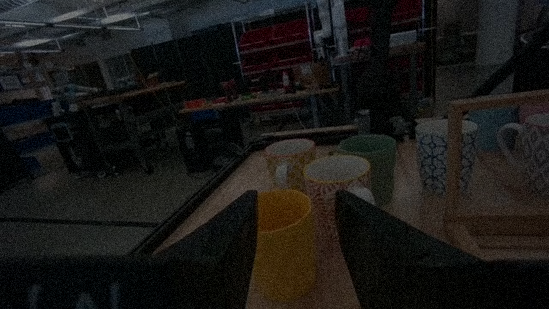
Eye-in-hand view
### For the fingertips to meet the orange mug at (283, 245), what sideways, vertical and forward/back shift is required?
0.1 inches to the left, 4.7 inches down, 5.2 inches forward

